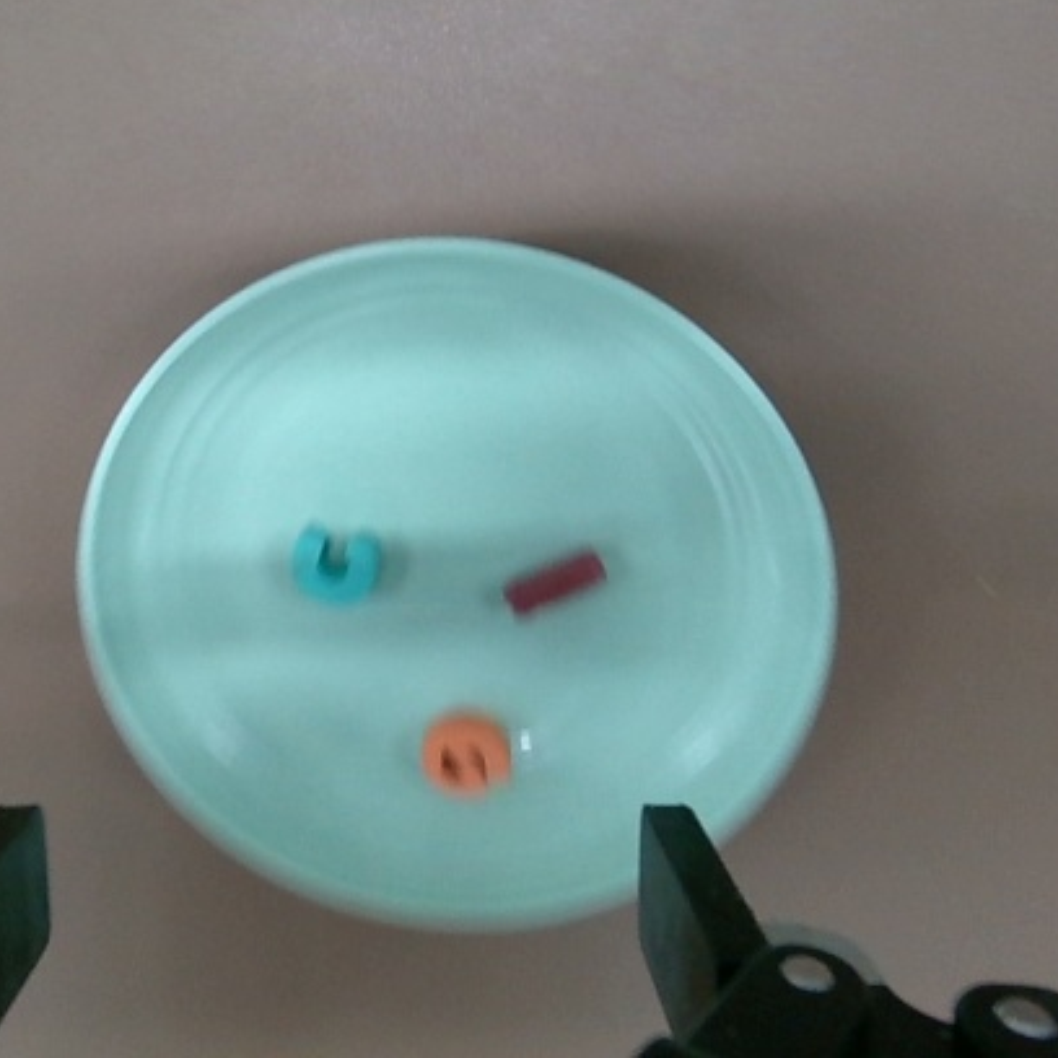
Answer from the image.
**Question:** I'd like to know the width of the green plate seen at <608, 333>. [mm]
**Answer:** About 195 mm.

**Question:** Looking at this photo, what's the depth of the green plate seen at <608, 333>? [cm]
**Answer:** That's 24.8 cm.

